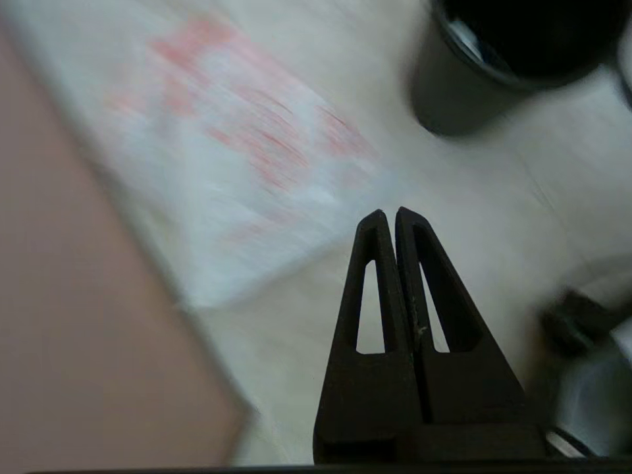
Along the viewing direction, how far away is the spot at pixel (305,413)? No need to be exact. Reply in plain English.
Somewhere near 27 in.
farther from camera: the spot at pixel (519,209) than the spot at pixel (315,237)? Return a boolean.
true
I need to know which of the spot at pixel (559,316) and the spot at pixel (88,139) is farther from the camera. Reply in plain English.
It would be the spot at pixel (88,139).
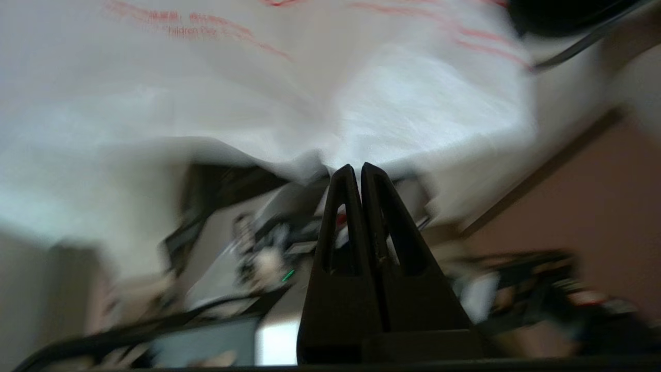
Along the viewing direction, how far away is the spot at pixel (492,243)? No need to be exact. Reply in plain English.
Somewhere near 52 in.
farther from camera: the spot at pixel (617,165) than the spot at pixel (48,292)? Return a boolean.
true
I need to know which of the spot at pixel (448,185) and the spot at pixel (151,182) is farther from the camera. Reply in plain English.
It would be the spot at pixel (448,185).
